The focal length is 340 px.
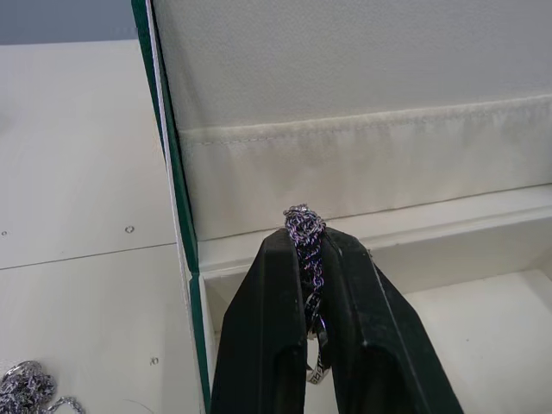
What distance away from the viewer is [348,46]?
0.432 ft

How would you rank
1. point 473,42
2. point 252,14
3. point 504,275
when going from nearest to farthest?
point 252,14
point 473,42
point 504,275

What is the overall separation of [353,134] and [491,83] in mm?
69

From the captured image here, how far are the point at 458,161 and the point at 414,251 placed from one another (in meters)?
0.050

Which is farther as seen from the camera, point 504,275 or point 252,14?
point 504,275

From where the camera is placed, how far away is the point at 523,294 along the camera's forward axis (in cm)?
21.1

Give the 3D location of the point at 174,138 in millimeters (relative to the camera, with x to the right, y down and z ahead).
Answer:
(-39, -26, 131)

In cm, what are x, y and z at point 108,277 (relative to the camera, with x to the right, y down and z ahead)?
(-11.3, 4.7, 22.7)

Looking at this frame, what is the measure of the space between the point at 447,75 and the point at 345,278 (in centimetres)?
12.1

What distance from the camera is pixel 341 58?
134 mm

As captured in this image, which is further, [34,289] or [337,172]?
[34,289]

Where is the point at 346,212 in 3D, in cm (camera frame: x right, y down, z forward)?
(3.5, 0.3, 17.1)

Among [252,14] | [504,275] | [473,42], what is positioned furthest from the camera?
[504,275]

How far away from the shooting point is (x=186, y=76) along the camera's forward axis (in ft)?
0.406

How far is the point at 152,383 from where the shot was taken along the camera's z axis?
0.180 metres

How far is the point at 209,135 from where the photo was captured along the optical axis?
0.137 m

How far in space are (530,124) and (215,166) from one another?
0.517ft

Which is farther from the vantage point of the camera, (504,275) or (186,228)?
(504,275)

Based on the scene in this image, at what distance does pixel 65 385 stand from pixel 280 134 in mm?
172

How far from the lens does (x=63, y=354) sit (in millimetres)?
190

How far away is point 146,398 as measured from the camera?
6.88 inches

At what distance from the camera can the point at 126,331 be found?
0.656ft

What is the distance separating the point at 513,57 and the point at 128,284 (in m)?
0.246
